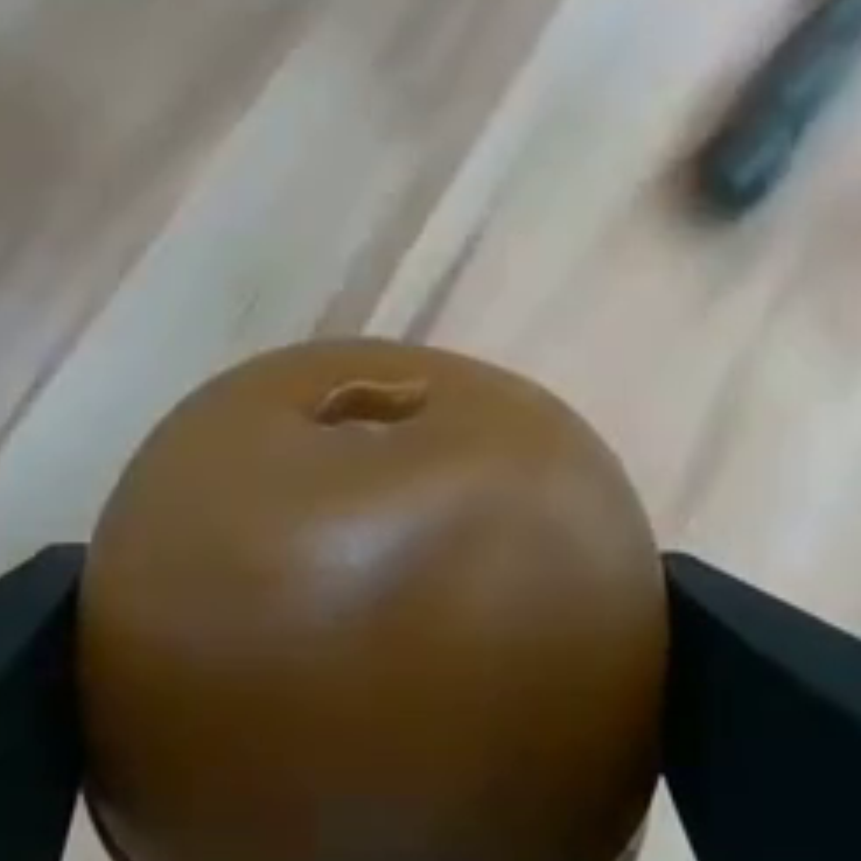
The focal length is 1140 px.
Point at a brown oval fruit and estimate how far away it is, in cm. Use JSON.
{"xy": [372, 677], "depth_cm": 7.9}
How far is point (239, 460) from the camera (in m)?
0.087
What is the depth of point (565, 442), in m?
0.091
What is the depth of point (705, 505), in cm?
26.6
